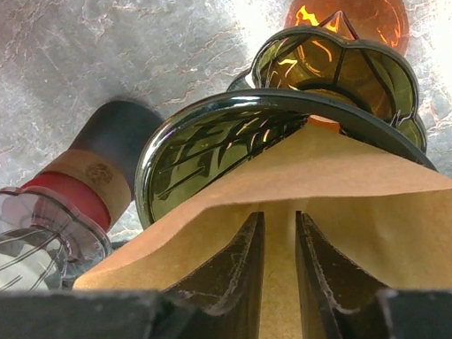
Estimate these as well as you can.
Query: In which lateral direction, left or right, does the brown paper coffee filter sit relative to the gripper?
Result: right
